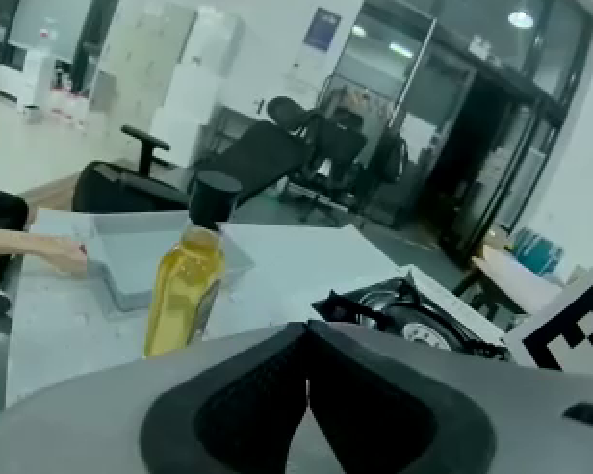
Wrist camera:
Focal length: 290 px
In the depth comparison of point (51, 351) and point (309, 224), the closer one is point (51, 351).
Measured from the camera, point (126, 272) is 35cm away.
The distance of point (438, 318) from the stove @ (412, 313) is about 4cm.
